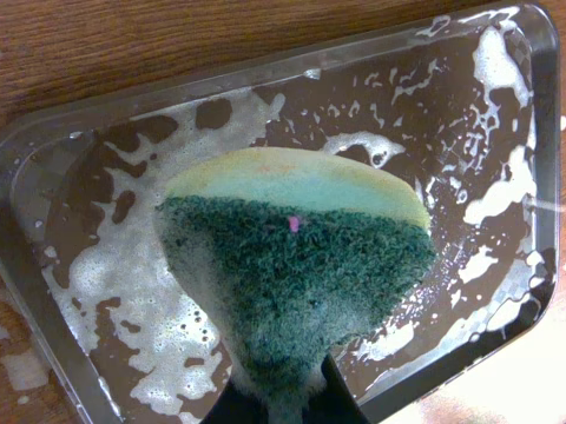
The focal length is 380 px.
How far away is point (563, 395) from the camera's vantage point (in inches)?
18.19

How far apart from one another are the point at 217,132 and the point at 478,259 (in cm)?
25.9

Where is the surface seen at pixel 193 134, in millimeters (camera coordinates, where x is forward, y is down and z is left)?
(224, -45, 52)

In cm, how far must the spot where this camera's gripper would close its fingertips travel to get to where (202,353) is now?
18.3

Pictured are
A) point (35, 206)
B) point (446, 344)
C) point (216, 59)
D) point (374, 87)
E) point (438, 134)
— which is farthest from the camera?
point (446, 344)

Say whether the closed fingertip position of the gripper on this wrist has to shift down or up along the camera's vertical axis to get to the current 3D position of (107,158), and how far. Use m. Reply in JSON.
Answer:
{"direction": "up", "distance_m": 0.063}

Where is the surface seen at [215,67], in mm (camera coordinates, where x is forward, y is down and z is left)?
(224, -84, 39)

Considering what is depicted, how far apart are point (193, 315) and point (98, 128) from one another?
12.7cm

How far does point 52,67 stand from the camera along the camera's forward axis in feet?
0.638

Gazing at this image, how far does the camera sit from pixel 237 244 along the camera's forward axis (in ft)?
0.234

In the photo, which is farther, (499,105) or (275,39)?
(499,105)

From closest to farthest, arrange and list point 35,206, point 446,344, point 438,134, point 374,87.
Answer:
point 35,206 → point 374,87 → point 438,134 → point 446,344

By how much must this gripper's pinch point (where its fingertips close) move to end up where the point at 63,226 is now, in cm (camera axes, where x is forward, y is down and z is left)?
(11.4, -2.6, 12.0)

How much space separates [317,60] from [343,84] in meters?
0.025

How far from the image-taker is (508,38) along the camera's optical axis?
0.970ft

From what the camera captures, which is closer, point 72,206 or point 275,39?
point 72,206

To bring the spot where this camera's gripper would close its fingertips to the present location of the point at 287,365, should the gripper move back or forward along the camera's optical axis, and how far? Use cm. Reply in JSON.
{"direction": "back", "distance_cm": 2.5}

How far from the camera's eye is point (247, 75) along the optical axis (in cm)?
22.2

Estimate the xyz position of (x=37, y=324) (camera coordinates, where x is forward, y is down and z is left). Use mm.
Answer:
(202, 59, 129)

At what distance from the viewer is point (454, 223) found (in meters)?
0.319

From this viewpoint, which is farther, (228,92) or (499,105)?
(499,105)

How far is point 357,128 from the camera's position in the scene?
26.4 centimetres

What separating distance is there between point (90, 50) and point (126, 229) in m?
0.097

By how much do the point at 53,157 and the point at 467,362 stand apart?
0.369m

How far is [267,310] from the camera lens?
71mm

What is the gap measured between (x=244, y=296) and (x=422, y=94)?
0.254m

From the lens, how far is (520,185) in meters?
0.340
